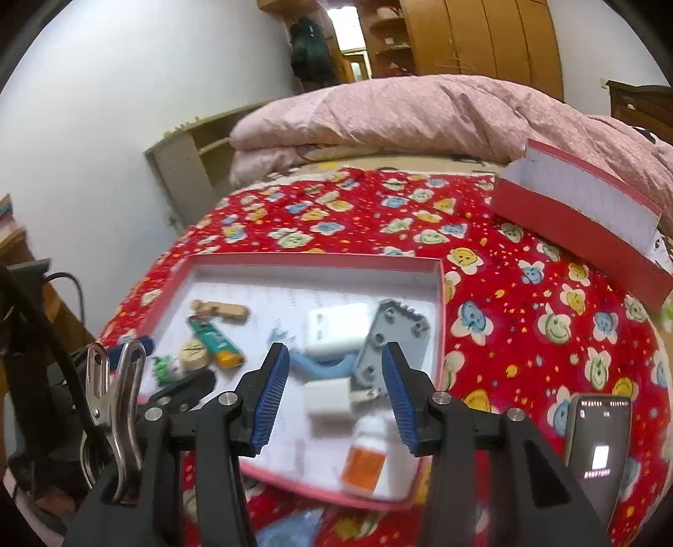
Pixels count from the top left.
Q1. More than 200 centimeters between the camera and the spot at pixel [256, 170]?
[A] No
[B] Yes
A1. [A] No

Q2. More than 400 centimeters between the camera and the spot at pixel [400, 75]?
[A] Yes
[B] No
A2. [B] No

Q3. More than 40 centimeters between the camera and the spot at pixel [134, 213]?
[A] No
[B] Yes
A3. [B] Yes

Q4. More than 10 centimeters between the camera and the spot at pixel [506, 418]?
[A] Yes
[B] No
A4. [B] No

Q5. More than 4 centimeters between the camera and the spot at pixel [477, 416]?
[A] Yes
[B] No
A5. [A] Yes

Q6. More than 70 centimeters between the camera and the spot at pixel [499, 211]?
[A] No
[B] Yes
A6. [A] No

